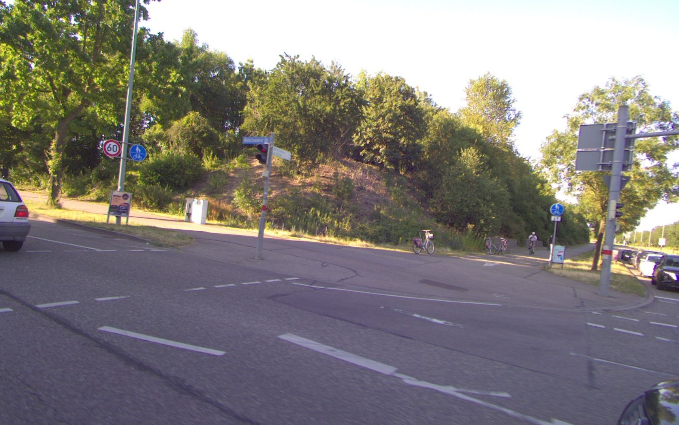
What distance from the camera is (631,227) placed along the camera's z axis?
5666 centimetres

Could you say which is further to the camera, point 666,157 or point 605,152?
point 666,157

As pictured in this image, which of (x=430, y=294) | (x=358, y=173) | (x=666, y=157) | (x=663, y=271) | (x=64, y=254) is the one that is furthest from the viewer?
(x=358, y=173)

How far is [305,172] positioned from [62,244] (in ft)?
61.8

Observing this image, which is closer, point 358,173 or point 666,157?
point 666,157

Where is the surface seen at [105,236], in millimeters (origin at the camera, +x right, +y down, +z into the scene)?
(-7253, 714, 12012)

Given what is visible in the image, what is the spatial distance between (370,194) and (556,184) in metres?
11.6

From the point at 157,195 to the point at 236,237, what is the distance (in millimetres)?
10261

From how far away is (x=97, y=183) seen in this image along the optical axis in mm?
28046

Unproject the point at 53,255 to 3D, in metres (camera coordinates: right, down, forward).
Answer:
(-5.90, 0.85, 7.97)

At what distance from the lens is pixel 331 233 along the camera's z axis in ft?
66.1

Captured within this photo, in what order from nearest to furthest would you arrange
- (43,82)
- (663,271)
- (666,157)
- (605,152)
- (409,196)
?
(605,152) < (43,82) < (663,271) < (666,157) < (409,196)

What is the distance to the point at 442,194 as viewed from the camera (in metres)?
31.1

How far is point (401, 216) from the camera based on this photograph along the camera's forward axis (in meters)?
25.2

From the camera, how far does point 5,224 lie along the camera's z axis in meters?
6.69

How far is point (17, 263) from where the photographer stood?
6775mm

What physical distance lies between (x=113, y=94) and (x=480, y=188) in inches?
961

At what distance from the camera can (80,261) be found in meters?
7.67

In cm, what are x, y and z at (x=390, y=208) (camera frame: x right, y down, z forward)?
(350, -28, 2683)

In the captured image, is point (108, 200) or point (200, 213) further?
point (108, 200)

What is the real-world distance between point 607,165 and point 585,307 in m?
5.58

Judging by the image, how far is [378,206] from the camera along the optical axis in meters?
23.2

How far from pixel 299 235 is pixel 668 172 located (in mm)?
18379
